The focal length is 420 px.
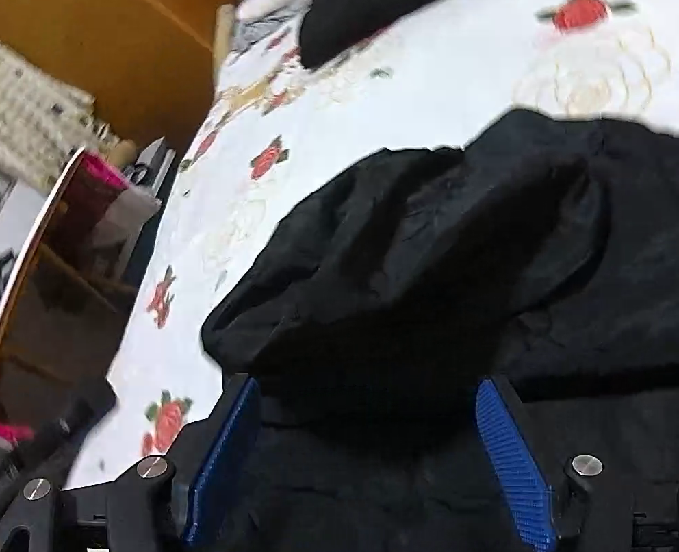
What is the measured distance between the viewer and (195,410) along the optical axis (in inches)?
20.16

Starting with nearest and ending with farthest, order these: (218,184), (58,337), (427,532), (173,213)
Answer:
(427,532), (218,184), (173,213), (58,337)

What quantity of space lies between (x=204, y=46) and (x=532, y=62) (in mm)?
1278

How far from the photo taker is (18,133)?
1296mm

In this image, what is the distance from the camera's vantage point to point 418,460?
24.8 centimetres

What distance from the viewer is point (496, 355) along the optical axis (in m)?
0.23

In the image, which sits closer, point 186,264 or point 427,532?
point 427,532

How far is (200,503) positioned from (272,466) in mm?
272

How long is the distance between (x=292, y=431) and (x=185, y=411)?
26.8cm

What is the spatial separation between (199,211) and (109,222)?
58.4 cm

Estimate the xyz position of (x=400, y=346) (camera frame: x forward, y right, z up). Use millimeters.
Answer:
(226, 33, -39)

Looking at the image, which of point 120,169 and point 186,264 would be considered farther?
point 120,169

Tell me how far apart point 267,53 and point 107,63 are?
0.76 meters

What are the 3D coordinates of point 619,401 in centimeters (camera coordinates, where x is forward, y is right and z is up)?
(18.0, 14.7, -6.7)

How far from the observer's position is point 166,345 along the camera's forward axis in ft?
2.15

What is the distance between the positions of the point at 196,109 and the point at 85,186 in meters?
0.67

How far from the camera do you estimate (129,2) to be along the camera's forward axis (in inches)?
44.50

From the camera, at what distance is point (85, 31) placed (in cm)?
122.1

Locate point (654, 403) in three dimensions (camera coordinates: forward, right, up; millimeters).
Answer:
(165, 161, -66)

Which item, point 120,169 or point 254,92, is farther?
point 120,169

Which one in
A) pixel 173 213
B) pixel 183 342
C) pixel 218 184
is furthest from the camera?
pixel 173 213

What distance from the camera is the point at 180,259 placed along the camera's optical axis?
31.00 inches

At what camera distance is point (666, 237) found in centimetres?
20.0
